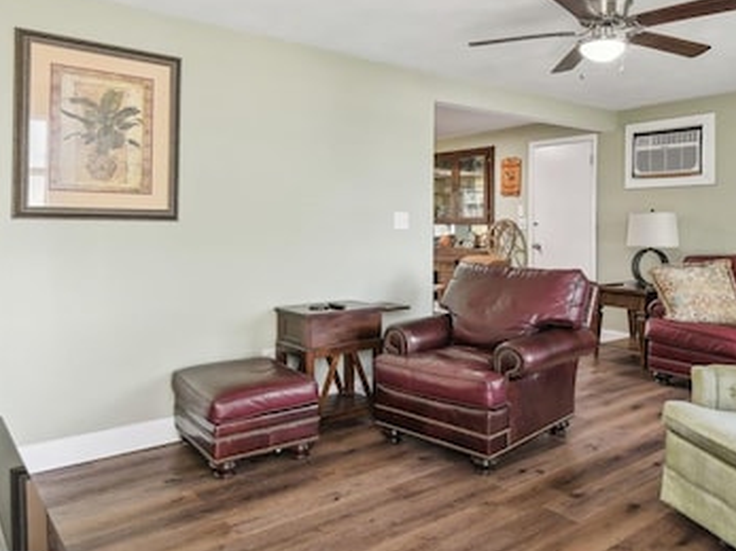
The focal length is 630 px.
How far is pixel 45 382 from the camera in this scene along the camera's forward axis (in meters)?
3.31

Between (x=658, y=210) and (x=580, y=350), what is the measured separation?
9.52ft

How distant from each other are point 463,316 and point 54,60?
100 inches

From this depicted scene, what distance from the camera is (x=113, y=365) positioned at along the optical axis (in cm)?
349

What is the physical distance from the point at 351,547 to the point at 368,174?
2.52m

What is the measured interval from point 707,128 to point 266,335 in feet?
13.5

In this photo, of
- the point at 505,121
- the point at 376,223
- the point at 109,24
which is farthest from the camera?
the point at 505,121

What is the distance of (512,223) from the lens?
7120 mm

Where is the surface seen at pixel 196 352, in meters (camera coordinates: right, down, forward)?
(-0.95, 0.42, 3.75)

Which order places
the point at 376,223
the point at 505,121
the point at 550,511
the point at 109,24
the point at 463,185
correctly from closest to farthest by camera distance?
the point at 550,511 < the point at 109,24 < the point at 376,223 < the point at 505,121 < the point at 463,185

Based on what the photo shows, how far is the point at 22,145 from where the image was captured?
3152 mm

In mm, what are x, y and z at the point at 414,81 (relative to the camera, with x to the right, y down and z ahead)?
(350, -1422, 4501)

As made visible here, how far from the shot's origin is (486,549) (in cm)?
241

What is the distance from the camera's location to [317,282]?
4.17m

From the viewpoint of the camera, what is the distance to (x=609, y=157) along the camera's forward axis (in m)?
6.00

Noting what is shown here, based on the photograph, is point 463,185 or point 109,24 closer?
point 109,24

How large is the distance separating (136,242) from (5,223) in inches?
23.2

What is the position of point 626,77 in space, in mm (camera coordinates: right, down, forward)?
(1974, -1511, 4523)

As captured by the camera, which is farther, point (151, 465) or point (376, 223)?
point (376, 223)

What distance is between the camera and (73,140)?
328 centimetres

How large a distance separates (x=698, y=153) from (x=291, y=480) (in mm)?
4402

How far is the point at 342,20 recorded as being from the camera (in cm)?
344
